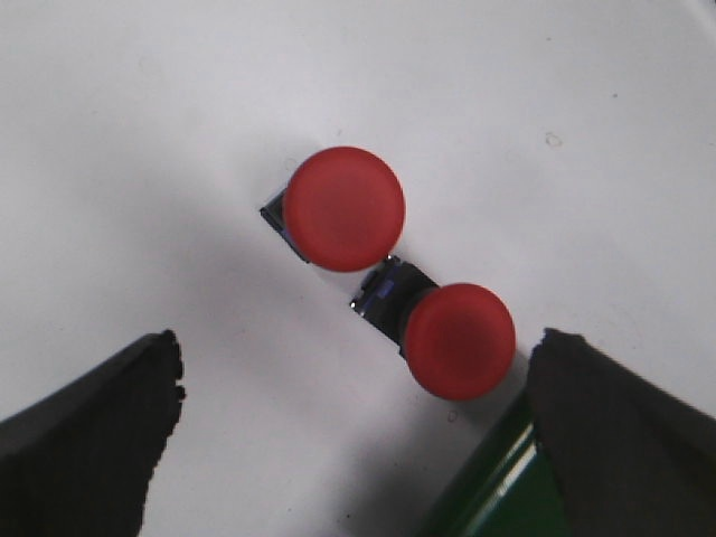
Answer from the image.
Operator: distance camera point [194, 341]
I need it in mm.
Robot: 234 mm or so.
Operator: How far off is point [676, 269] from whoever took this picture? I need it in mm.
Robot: I'd estimate 289 mm.
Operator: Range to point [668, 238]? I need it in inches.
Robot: Roughly 11.3 in.
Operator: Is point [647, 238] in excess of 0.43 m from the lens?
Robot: No.
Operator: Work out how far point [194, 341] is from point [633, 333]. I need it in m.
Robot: Just about 0.218 m.
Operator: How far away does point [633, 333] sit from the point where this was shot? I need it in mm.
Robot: I'd say 285 mm.
